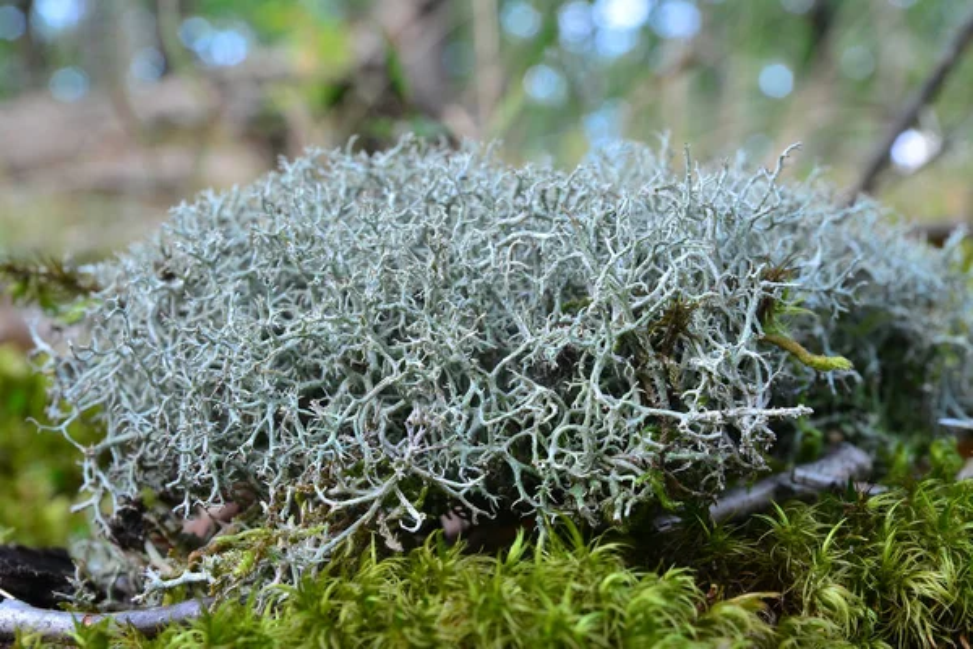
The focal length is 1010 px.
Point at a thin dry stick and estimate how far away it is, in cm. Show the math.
Pixel: (787, 485)
Endpoints: (657, 529), (870, 458)
Apparent size = sqrt((870 - 657)**2 + (529 - 458)**2) = 225 px
Actual size ~ 3.5 cm
Distance from the camera = focal length * actual size / apparent size = 1010 * 3.5 / 225 = 15.7 cm
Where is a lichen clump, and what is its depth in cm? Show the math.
Pixel: (493, 341)
Endpoints: (59, 380), (967, 296)
Apparent size = sqrt((967 - 59)**2 + (380 - 296)**2) = 912 px
Actual size ~ 13.5 cm
Distance from the camera = focal length * actual size / apparent size = 1010 * 13.5 / 912 = 15.0 cm
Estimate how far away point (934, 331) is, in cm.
18.4
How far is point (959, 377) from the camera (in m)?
0.188
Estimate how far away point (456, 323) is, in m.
0.144
